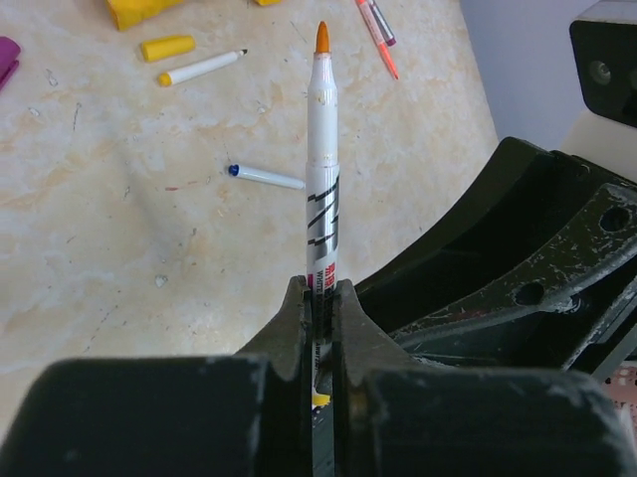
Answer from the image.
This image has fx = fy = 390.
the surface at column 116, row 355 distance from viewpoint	10 inches
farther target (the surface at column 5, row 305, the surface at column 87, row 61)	the surface at column 87, row 61
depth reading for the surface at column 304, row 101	15 inches
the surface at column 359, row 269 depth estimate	16 inches
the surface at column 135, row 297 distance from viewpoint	10 inches
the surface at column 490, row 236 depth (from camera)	6 inches
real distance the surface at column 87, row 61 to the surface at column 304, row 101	7 inches
